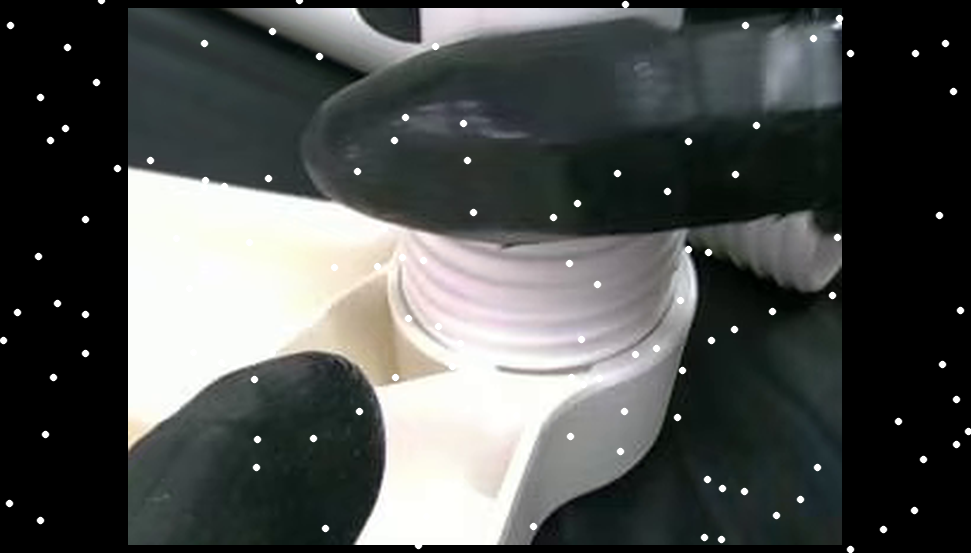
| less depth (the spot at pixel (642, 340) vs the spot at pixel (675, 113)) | The spot at pixel (675, 113). |
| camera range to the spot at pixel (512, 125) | 11.0 centimeters. |
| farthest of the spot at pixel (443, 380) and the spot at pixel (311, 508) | The spot at pixel (443, 380). |
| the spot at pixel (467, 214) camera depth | 12.0 centimeters. |
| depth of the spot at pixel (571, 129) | 10.8 centimeters. |
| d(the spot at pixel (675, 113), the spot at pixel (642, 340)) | 5.6 centimeters. |
